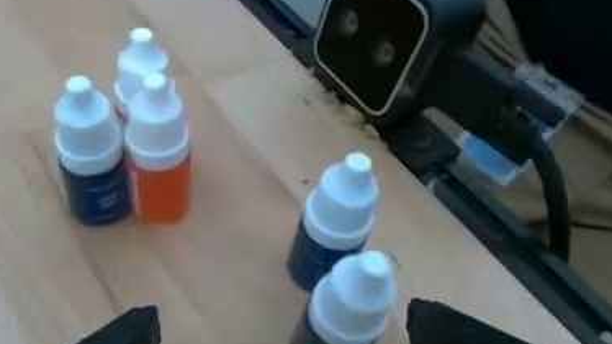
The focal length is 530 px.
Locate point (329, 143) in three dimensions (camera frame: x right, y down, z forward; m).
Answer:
(0.008, -0.010, 0.198)

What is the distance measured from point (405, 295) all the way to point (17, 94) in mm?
153

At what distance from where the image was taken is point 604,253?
0.503m

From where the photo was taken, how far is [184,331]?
0.139 meters

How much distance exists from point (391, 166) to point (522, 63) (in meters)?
0.460

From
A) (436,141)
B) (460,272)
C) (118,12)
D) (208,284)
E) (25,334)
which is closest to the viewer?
(25,334)

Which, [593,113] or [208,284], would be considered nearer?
[208,284]

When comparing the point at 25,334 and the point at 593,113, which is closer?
the point at 25,334

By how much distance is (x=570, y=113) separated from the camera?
1.866 ft

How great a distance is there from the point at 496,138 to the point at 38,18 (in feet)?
0.608

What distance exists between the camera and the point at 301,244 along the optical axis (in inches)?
5.70

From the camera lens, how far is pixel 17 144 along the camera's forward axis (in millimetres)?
170

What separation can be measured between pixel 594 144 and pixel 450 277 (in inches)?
17.91

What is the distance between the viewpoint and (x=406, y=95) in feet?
0.613

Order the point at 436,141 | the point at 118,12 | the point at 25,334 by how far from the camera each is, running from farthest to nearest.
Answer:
the point at 118,12 > the point at 436,141 > the point at 25,334

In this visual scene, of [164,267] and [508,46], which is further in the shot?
[508,46]

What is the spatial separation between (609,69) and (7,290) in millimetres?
566

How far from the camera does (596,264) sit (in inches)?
19.48

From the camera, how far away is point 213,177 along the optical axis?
0.581ft

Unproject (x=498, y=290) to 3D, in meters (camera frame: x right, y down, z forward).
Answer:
(0.058, 0.037, 0.169)

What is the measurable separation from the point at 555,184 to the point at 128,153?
5.21 inches

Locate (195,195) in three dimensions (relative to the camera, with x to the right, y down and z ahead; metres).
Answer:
(-0.036, 0.008, 0.170)

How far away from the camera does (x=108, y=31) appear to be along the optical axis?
0.219 m
